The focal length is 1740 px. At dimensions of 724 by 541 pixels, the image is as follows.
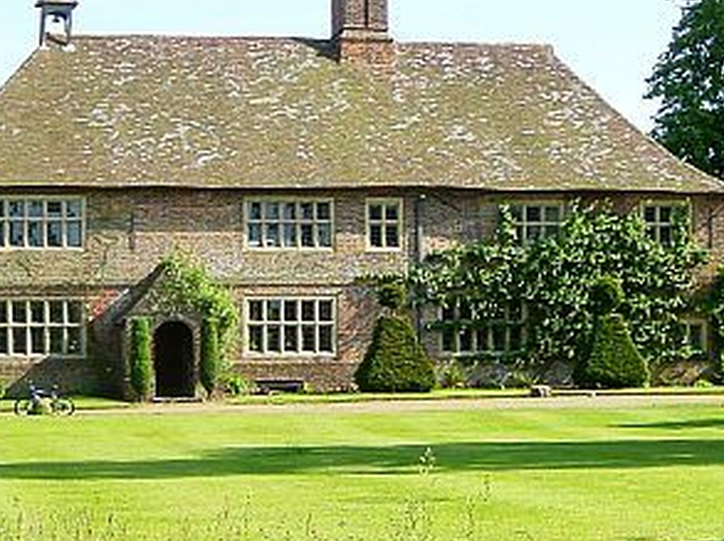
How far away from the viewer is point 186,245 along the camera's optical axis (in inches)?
1491

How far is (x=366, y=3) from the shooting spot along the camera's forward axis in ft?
134

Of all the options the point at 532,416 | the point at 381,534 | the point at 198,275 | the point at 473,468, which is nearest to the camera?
the point at 381,534

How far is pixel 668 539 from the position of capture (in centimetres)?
1215

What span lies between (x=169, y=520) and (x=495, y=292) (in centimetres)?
2480

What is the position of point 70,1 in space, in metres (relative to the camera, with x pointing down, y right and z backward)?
(-6.20, -6.70, -40.17)

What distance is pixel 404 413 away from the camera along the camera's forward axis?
1198 inches

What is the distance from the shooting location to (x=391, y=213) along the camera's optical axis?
126 feet

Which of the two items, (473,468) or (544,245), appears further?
(544,245)

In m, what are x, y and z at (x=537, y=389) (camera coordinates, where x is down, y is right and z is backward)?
(2.46, 3.64, -36.11)

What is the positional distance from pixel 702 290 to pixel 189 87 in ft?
41.3

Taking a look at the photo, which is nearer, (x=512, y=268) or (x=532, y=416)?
(x=532, y=416)

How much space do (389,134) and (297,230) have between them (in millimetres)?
3214

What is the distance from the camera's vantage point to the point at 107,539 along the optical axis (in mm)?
11613

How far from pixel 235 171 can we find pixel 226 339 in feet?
12.0

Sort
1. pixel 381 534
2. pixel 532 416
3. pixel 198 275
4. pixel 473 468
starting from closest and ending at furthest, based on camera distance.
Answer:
pixel 381 534, pixel 473 468, pixel 532 416, pixel 198 275

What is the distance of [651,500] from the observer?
14917 millimetres

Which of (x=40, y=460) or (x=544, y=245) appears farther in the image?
(x=544, y=245)

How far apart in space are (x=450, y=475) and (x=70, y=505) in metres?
4.43

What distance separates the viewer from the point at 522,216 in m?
39.0

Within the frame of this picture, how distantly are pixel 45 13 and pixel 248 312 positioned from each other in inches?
337

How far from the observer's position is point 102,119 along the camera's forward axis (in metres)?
38.9

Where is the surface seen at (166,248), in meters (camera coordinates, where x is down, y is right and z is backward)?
(-0.49, -4.21, -37.89)
